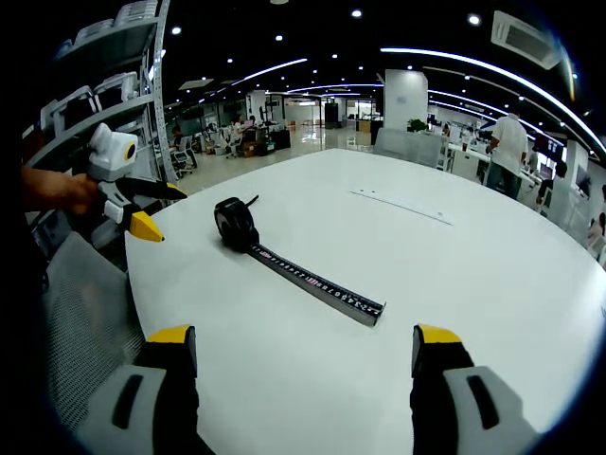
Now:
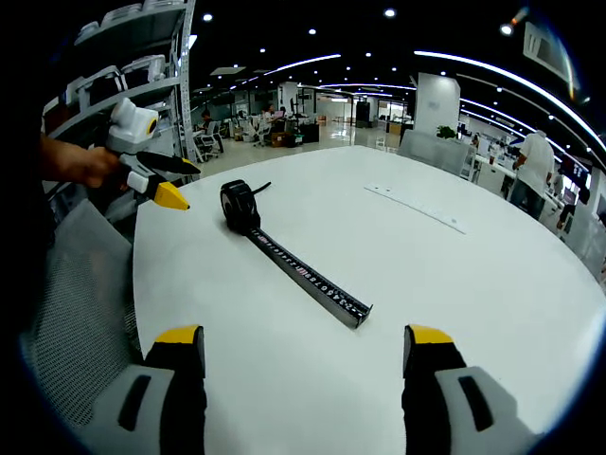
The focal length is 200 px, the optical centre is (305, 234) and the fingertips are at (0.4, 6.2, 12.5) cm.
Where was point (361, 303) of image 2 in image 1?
[374, 303]
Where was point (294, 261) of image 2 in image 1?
[303, 272]
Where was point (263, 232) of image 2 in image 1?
[264, 247]
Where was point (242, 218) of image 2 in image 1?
[241, 236]
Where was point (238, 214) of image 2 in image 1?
[236, 232]
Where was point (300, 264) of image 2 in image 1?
[309, 275]
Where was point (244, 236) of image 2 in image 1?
[245, 253]
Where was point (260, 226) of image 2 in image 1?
[259, 241]
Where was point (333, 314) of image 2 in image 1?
[350, 316]
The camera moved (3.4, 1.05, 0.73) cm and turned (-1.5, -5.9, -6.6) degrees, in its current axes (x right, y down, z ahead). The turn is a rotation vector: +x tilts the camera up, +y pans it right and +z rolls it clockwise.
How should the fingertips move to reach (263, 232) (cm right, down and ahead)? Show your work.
Same point in image 1: (264, 247)
Lens distortion: small
Corrected for the turn = (264, 247) rotated by (1.5, 5.9, 6.6) degrees = (284, 238)
Parallax in x = 284 − 263 = 21 px
Pixels from centre = 284 − 305 = -21 px
Depth = (focal length × move right − pixels from centre × move ahead) / parallax = (200 × 3.4 − (-21) × 0.73) / 21 = (680 − (-15.33)) / 21 = 695.33 / 21 = 33.1 cm
Right of the camera = (x − centre x) × depth / focal length = (263 − 305) × 33.1 / 200 = -7.0 cm
Down from the camera = (y − centre y) × depth / focal length = (232 − 234) × 33.1 / 200 = -0.3 cm
Offset = (right, down, depth) − fingertips = (-7.0, -0.3, 33.1) − (0.4, 6.2, 12.5) = (-7.4, -6.5, 20.6) cm
Between the fingers? no
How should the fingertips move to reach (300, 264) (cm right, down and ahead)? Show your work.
Same point in image 1: (309, 275)
Lens distortion: small
Corrected for the turn = (309, 275) rotated by (1.5, 5.9, 6.6) degrees = (325, 271)
Parallax in x = 325 − 300 = 25 px
Pixels from centre = 325 − 305 = 20 px
Depth = (focal length × move right − pixels from centre × move ahead) / parallax = (200 × 3.4 − 20 × 0.73) / 25 = (680 − 14.6) / 25 = 665.4 / 25 = 26.6 cm
Right of the camera = (x − centre x) × depth / focal length = (300 − 305) × 26.6 / 200 = -0.7 cm
Down from the camera = (y − centre y) × depth / focal length = (264 − 234) × 26.6 / 200 = 4.0 cm
Offset = (right, down, depth) − fingertips = (-0.7, 4.0, 26.6) − (0.4, 6.2, 12.5) = (-1.1, -2.2, 14.1) cm
Between the fingers? no
